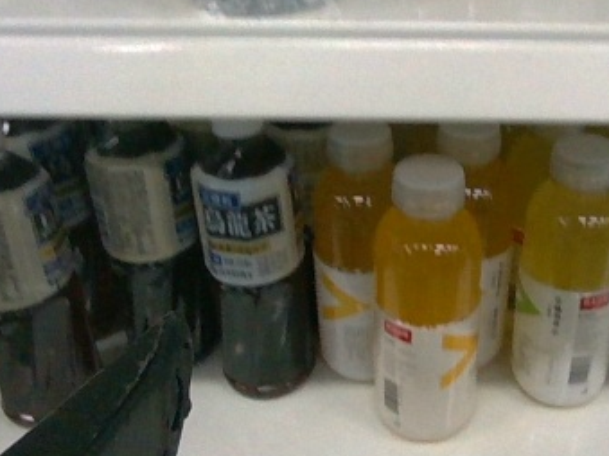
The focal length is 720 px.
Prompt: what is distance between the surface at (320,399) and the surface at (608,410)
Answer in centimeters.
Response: 19.8 cm

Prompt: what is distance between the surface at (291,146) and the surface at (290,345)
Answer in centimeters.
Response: 13.5 cm

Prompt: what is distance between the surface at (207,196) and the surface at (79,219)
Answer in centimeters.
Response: 11.7 cm

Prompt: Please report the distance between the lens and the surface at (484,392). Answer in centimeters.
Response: 50.1 cm

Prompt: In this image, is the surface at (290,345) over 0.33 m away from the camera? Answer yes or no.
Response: Yes

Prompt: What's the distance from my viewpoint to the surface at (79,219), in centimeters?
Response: 50.3 cm

